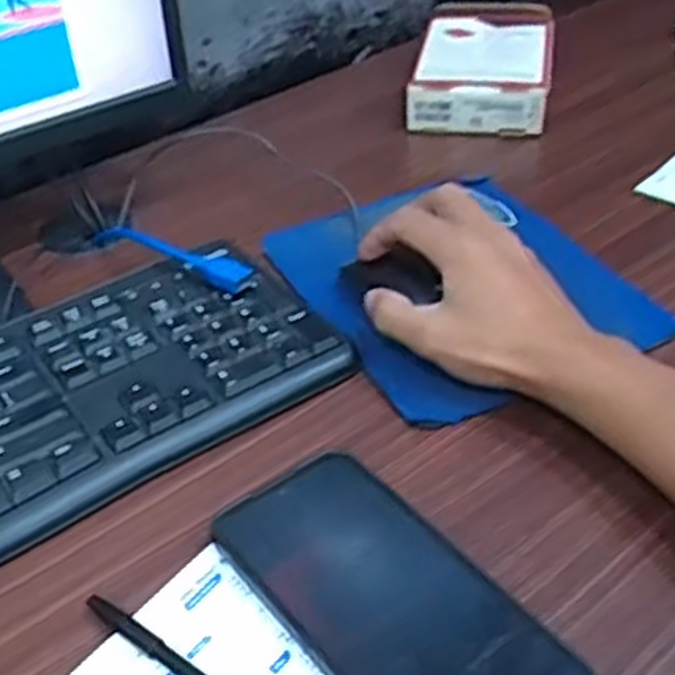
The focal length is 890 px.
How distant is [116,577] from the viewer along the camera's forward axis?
0.38 metres

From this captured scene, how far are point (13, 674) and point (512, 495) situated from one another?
0.772 ft

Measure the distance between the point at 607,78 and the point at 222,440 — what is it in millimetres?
689

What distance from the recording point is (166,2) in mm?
565

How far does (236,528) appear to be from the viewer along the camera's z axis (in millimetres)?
391

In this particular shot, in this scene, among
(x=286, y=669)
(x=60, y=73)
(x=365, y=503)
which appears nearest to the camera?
(x=286, y=669)

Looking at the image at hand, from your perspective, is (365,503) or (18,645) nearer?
(18,645)

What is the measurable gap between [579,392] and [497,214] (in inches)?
9.12

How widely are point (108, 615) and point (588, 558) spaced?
21.1 centimetres

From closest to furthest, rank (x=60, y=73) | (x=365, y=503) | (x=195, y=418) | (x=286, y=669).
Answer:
(x=286, y=669), (x=365, y=503), (x=195, y=418), (x=60, y=73)

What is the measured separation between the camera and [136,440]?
43.4 cm

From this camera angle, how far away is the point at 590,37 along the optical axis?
3.524 feet

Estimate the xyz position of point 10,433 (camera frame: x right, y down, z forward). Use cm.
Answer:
(-16.4, 4.8, 43.4)

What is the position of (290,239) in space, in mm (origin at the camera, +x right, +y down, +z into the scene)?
(-32, -65, 599)

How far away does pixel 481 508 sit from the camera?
41.7cm

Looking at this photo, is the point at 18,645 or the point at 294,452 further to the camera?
the point at 294,452

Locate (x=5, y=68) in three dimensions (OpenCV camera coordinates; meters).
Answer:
(-0.195, -0.157, 0.523)

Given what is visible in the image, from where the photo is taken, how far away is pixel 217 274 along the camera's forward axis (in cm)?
52.0

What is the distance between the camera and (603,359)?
0.42 m

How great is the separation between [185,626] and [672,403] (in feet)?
0.76

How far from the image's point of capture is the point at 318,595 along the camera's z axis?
0.37 meters

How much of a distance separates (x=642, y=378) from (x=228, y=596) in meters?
0.21
